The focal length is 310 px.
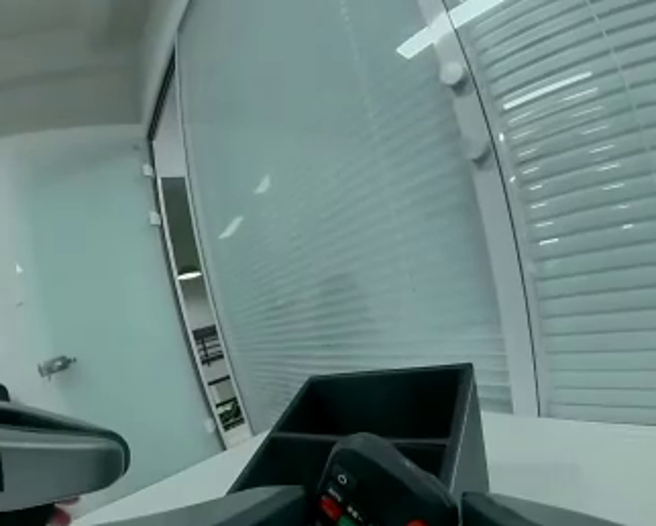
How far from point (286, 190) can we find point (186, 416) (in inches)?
75.02

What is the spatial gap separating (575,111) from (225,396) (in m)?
2.63

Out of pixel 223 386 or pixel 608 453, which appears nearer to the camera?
pixel 608 453

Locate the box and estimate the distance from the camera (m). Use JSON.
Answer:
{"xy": [384, 408], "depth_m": 0.191}

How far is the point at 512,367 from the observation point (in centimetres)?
30.7

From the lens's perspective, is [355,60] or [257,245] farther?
[257,245]

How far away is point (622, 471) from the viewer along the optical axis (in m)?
0.15

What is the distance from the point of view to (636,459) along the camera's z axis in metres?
0.15

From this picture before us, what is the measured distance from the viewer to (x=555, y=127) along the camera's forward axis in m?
0.28

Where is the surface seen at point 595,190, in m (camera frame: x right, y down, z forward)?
(0.266, -0.092, 0.253)

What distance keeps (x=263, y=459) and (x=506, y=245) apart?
0.32 meters

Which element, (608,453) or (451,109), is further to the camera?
(451,109)

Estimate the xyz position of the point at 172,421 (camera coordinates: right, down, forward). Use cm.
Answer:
(-110.7, 100.8, 184.7)

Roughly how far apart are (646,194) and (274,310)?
2.599 feet

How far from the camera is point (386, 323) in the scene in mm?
502

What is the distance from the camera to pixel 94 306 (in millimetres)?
1809

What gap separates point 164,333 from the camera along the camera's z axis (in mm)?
1970

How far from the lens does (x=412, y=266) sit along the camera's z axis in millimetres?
452
